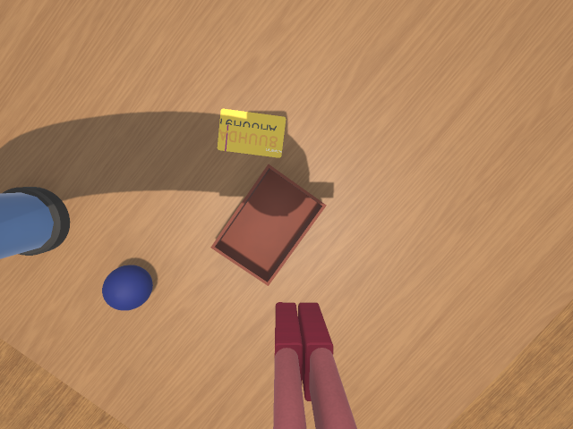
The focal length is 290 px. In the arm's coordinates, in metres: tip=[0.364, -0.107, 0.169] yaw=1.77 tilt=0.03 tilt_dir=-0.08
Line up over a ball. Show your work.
Ball: pixel (127, 288)
Spot straight below the gripper: (286, 231)
Gap right in the picture ≈ -0.192 m
Gap up in the picture ≈ -0.063 m
Picture right, in the arm's axes = (cos(yaw), sin(yaw)) = (cos(1.77), sin(1.77)) = (-0.198, 0.980)
Picture up, in the arm's axes = (-sin(yaw), cos(yaw)) = (-0.980, -0.198)
Move = gap right · picture right + gap up · picture up = -0.192 · (-0.198, 0.980) + (-0.063) · (-0.980, -0.198) = (0.100, -0.176) m
Target = tip + move = (0.364, -0.107) + (0.100, -0.176) = (0.464, -0.283) m
Distance to move = √(0.100² + (-0.176)²) = 0.202 m
Lined up to begin with (within 0.02 m)? 0.202 ≥ 0.02, so no
